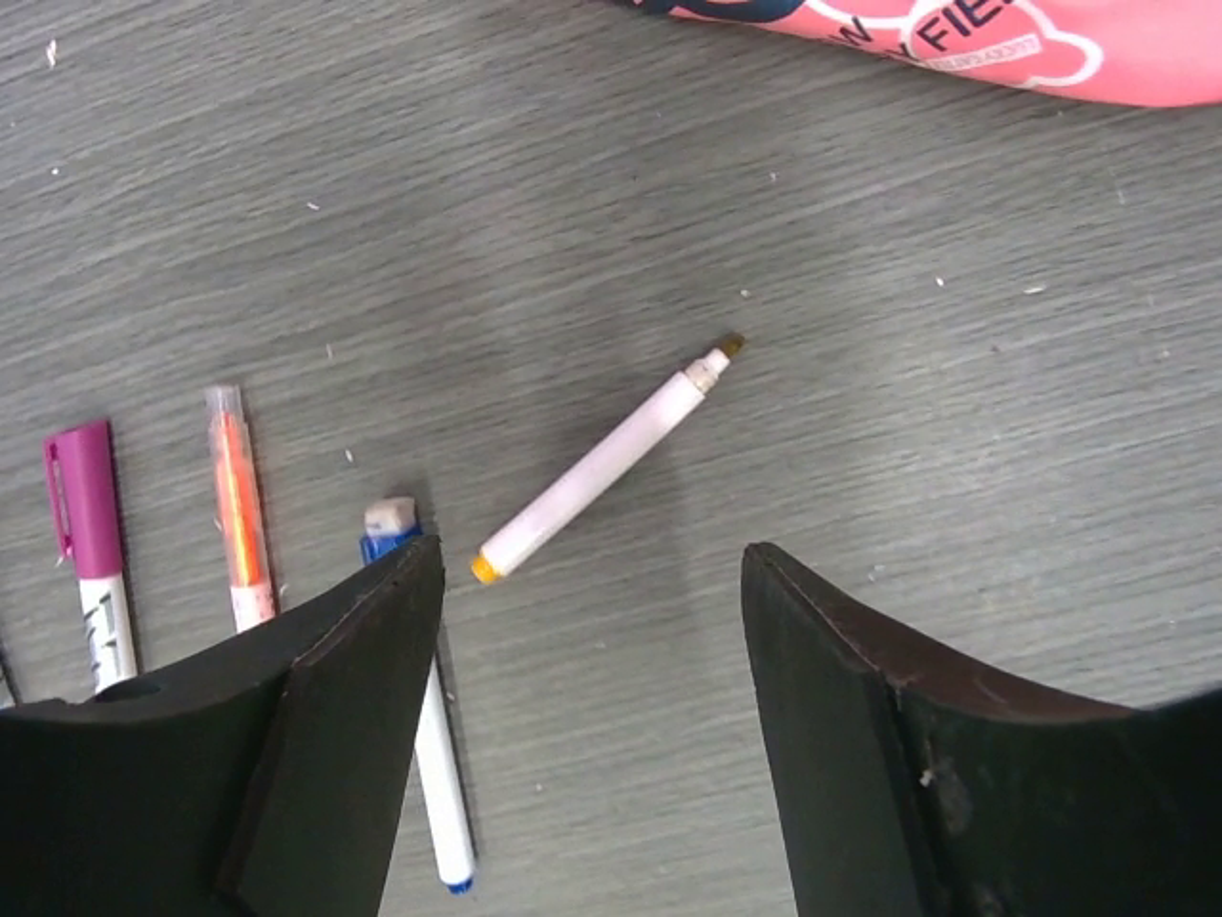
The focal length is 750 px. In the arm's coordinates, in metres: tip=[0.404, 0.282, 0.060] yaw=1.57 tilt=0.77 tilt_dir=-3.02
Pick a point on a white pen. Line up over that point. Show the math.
White pen: at (684, 390)
Going straight down, the gripper lands at: (611, 518)
Offset right in the image: about 0.018 m
Offset up in the image: about 0.033 m
Image right, in the arm's axes = (cos(yaw), sin(yaw)) = (cos(1.57), sin(1.57)) = (0.001, 1.000)
Image up, in the arm's axes = (-sin(yaw), cos(yaw)) = (-1.000, 0.001)
Move = offset right * image right + offset up * image up = 0.018 * (0.001, 1.000) + 0.033 * (-1.000, 0.001) = (-0.033, 0.018) m
Goal = tip + move = (0.404, 0.282) + (-0.033, 0.018) = (0.371, 0.300) m
Distance to move = sqrt((-0.033)^2 + 0.018^2) = 0.038 m
Lined up to begin with (within 0.02 m)? 0.038 >= 0.02, so no
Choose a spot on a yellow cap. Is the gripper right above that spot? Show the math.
Yellow cap: at (482, 568)
Going straight down, the gripper lands at: (611, 518)
Offset right in the image: about -0.032 m
Offset up in the image: about -0.012 m
Image right, in the arm's axes = (cos(yaw), sin(yaw)) = (cos(1.57), sin(1.57)) = (0.001, 1.000)
Image up, in the arm's axes = (-sin(yaw), cos(yaw)) = (-1.000, 0.001)
Move = offset right * image right + offset up * image up = -0.032 * (0.001, 1.000) + (-0.012) * (-1.000, 0.001) = (0.012, -0.032) m
Goal = tip + move = (0.404, 0.282) + (0.012, -0.032) = (0.416, 0.250) m
Distance to move = sqrt(0.012^2 + (-0.032)^2) = 0.034 m
Lined up (within 0.02 m)? 0.034 >= 0.02, so no
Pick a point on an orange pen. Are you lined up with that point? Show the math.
Orange pen: at (239, 514)
Going straight down, the gripper lands at: (611, 518)
Offset right in the image: about -0.096 m
Offset up in the image: about 0.001 m
Image right, in the arm's axes = (cos(yaw), sin(yaw)) = (cos(1.57), sin(1.57)) = (0.001, 1.000)
Image up, in the arm's axes = (-sin(yaw), cos(yaw)) = (-1.000, 0.001)
Move = offset right * image right + offset up * image up = -0.096 * (0.001, 1.000) + 0.001 * (-1.000, 0.001) = (-0.001, -0.096) m
Goal = tip + move = (0.404, 0.282) + (-0.001, -0.096) = (0.403, 0.186) m
Distance to move = sqrt((-0.001)^2 + (-0.096)^2) = 0.096 m
Lined up (within 0.02 m)? 0.096 >= 0.02, so no
